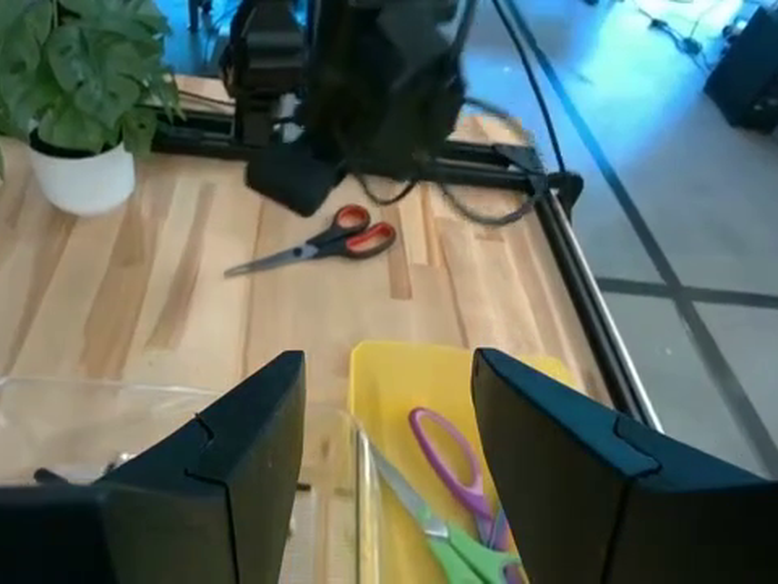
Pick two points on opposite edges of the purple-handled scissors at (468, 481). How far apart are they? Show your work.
True size ≈ 12.1 cm
Edges: (419, 407), (506, 540)
Size in the image = √((506 - 419)² + (540 - 407)²) = 159 px
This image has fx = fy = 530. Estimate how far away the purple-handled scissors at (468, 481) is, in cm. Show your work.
Depth = focal length · true size / size in the image = 530 · 12.1 / 159 = 40.3 cm
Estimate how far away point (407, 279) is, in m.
0.57
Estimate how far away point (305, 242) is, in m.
0.58
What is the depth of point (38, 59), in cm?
37.7
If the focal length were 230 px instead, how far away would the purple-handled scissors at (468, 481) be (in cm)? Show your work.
Depth = focal length · true size / size in the image = 230 · 12.1 / 159 = 17.5 cm
